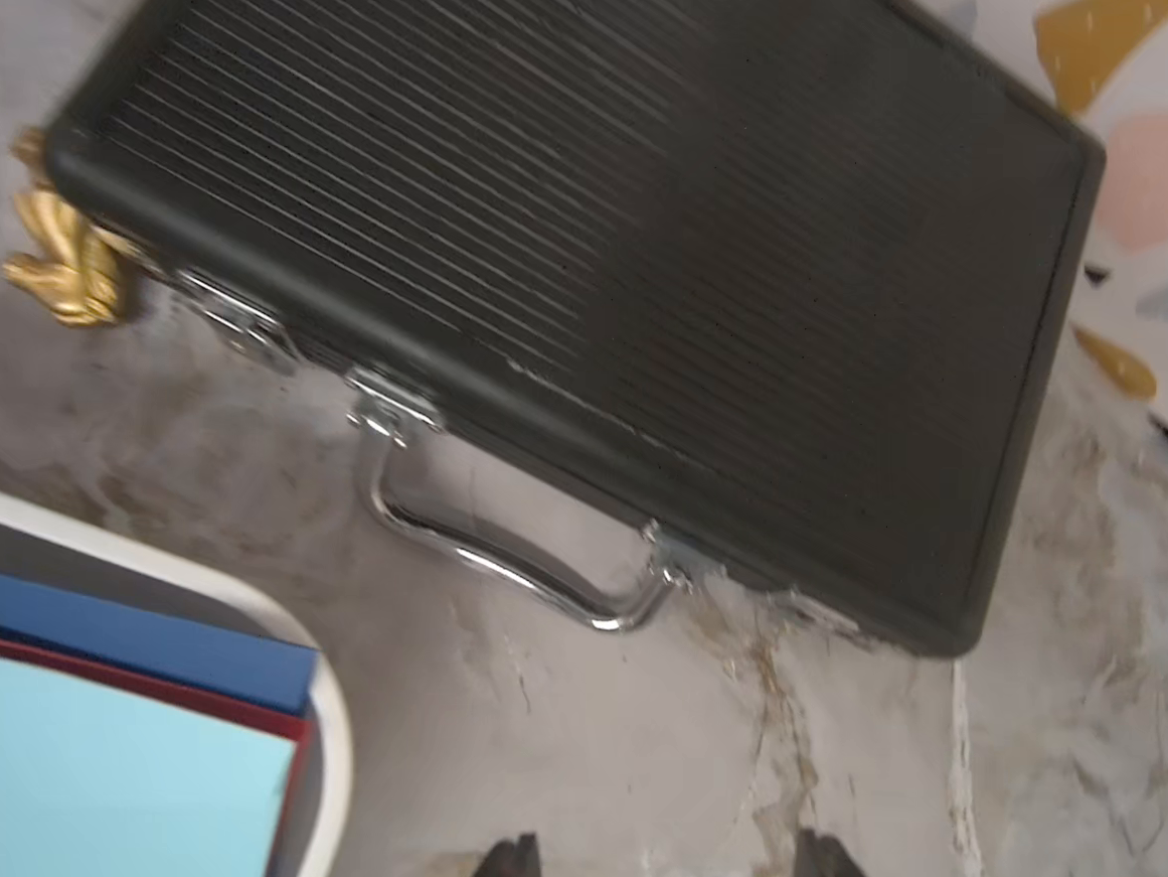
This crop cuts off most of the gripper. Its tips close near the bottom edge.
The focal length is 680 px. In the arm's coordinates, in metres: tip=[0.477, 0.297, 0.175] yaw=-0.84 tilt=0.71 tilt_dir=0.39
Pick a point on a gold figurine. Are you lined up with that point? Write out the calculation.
Gold figurine: pixel (81, 279)
Spot straight below the gripper: (552, 729)
Gap right in the picture ≈ -0.152 m
Gap up in the picture ≈ 0.129 m
Picture right, in the arm's axes = (cos(yaw), sin(yaw)) = (cos(-0.84), sin(-0.84)) = (0.667, -0.745)
Picture up, in the arm's axes = (-sin(yaw), cos(yaw)) = (0.745, 0.667)
Move = gap right × picture right + gap up × picture up = -0.152 × (0.667, -0.745) + 0.129 × (0.745, 0.667) = (-0.005, 0.199) m
Goal = tip + move = (0.477, 0.297) + (-0.005, 0.199) = (0.472, 0.496) m
Length of the move = √((-0.005)² + 0.199²) = 0.199 m
Lined up (within 0.02 m)? 0.199 ≥ 0.02, so no
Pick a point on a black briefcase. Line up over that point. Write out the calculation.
Black briefcase: pixel (557, 157)
Spot straight below the gripper: (552, 729)
Gap right in the picture ≈ -0.012 m
Gap up in the picture ≈ 0.160 m
Picture right, in the arm's axes = (cos(yaw), sin(yaw)) = (cos(-0.84), sin(-0.84)) = (0.667, -0.745)
Picture up, in the arm's axes = (-sin(yaw), cos(yaw)) = (0.745, 0.667)
Move = gap right × picture right + gap up × picture up = -0.012 × (0.667, -0.745) + 0.160 × (0.745, 0.667) = (0.111, 0.116) m
Goal = tip + move = (0.477, 0.297) + (0.111, 0.116) = (0.588, 0.413) m
Length of the move = √(0.111² + 0.116²) = 0.161 m
Lined up to begin with (within 0.02 m)? 0.161 ≥ 0.02, so no
